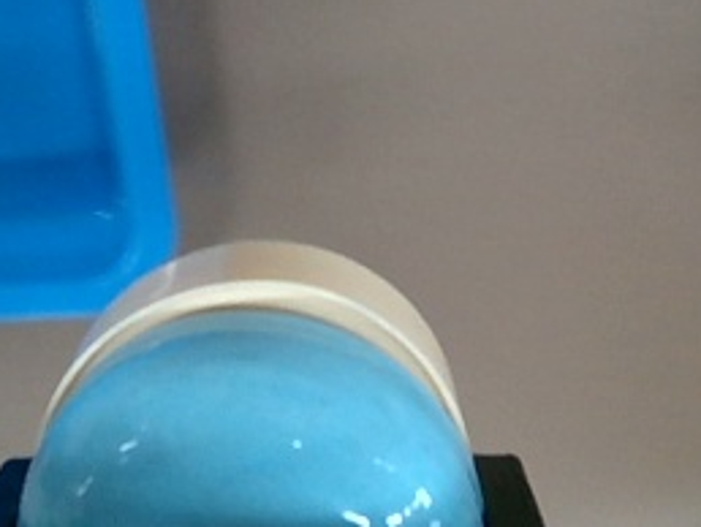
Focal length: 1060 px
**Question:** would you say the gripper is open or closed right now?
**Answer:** open, around an object

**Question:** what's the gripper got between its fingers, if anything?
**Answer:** it has a shiny, rounded light blue object with a cream rim between its fingers.

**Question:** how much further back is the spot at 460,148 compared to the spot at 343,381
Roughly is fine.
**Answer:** 25 cm.

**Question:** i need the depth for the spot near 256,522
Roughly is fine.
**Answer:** 12 cm.

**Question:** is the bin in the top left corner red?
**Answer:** no, the bin in the top left corner is blue.

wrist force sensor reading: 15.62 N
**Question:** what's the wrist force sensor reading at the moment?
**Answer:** the wrist force sensor reads 15.62 N.

